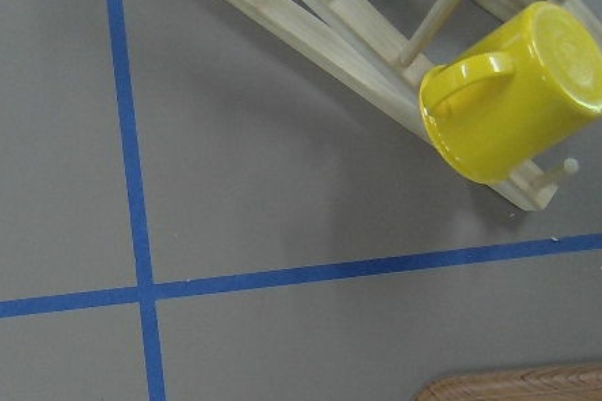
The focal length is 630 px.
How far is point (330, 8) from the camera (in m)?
0.350
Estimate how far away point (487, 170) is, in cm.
34.4
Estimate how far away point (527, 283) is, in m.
0.405
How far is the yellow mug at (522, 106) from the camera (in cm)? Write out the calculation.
Physical span ≈ 6.5 cm
Opposite edges: (480, 41), (549, 146)
Span in the image = √((549 - 480)² + (146 - 41)²) = 126 px
Depth = focal length × physical span / span in the image = 630 × 6.5 / 126 = 32.5 cm
